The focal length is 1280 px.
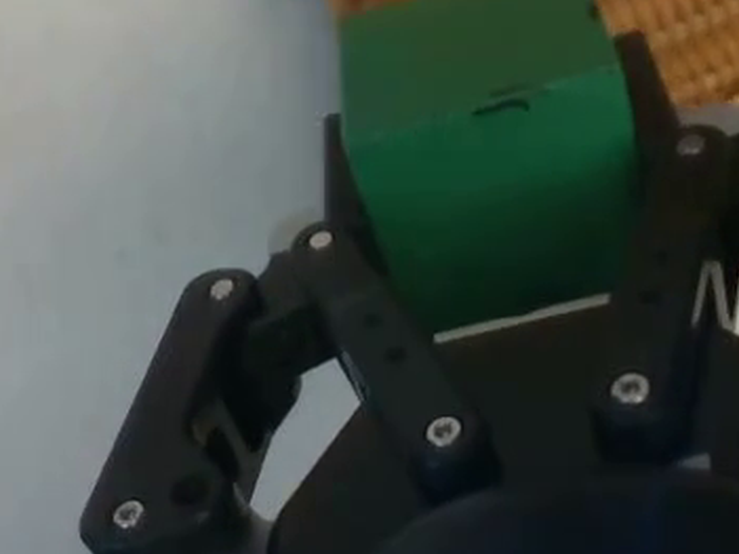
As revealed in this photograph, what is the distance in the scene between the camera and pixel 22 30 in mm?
380

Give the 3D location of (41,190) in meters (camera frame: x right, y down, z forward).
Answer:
(-0.105, -0.028, 0.408)

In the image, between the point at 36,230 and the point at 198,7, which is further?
the point at 36,230

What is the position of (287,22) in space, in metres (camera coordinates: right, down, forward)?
(-0.025, -0.077, 0.387)

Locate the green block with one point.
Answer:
(493,121)

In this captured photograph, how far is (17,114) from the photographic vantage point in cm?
39.4

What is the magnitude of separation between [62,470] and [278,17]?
0.632 ft

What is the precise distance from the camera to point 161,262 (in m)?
0.427

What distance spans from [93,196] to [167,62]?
0.053 m

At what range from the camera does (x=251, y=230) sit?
1.390 feet

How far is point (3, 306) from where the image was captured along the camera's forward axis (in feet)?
1.409

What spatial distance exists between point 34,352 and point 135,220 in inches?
2.54

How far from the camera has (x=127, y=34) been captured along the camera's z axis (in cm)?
38.4

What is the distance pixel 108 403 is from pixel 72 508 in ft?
0.172

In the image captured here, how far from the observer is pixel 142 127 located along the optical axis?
0.400 m

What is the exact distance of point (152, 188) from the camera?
412 mm
